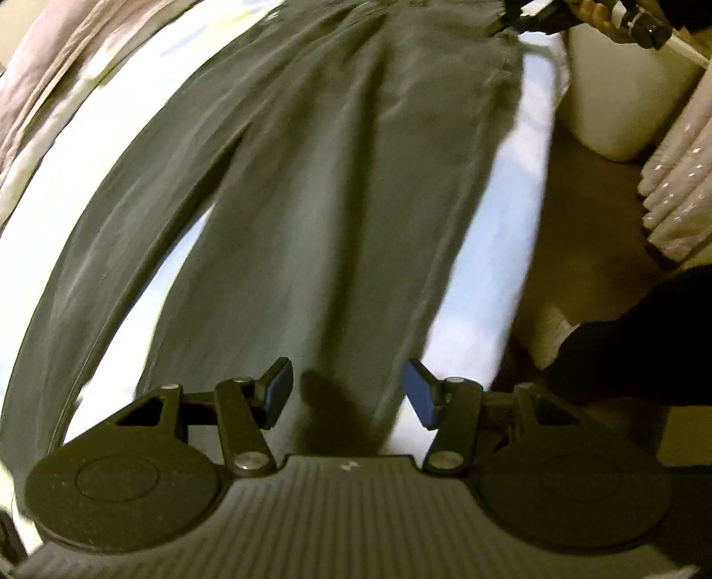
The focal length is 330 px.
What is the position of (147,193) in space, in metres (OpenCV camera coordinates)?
(-0.197, -0.099, 0.265)

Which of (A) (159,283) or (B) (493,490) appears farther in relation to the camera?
(A) (159,283)

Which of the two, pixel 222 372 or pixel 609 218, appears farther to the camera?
pixel 609 218

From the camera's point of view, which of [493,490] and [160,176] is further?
[160,176]

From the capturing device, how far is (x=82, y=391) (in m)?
0.222

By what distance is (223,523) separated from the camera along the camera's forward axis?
1.73 inches

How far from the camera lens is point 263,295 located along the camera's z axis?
0.675 ft

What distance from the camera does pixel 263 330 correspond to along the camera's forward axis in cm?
19.9

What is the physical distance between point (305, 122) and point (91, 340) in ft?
0.876

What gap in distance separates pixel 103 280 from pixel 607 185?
1157mm

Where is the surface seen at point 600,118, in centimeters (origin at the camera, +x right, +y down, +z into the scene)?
(73.8, -52.9, 67.1)

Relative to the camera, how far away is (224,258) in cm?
21.8

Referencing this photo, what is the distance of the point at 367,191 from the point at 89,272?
0.920ft

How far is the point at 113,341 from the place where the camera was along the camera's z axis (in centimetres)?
22.8

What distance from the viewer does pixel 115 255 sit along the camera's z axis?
0.251 metres

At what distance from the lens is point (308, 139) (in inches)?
9.08

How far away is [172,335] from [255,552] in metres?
0.206

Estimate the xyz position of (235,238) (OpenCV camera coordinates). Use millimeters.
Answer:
(-82, -40, 220)

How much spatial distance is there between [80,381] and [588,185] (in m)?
1.148

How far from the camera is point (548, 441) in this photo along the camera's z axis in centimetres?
6.1

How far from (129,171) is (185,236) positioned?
0.498ft

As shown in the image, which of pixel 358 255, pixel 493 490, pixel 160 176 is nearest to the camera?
pixel 493 490

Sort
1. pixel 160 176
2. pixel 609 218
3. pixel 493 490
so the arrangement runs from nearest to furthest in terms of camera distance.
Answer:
pixel 493 490 → pixel 160 176 → pixel 609 218
